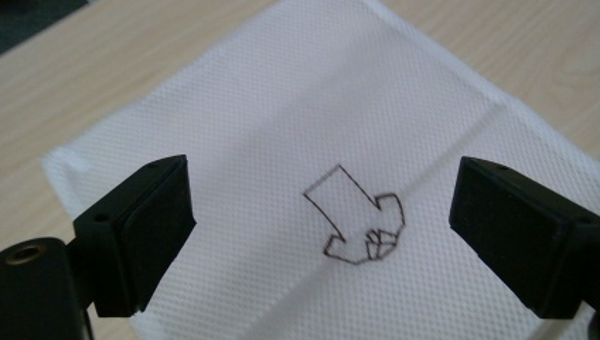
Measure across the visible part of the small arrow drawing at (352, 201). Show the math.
Real size ~ 6.9 cm
Edges: (340, 165), (373, 260)
Size in pixels = sqrt((373 - 340)**2 + (260 - 165)**2) = 101 px
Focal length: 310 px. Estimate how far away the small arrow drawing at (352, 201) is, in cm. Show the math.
Distance from the camera = focal length * real size / size in pixels = 310 * 6.9 / 101 = 21.2 cm
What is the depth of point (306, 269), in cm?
20.1
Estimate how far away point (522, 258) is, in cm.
7.5
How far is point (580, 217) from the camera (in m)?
0.07
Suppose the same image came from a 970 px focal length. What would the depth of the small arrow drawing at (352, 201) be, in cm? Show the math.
Distance from the camera = focal length * real size / size in pixels = 970 * 6.9 / 101 = 66.3 cm
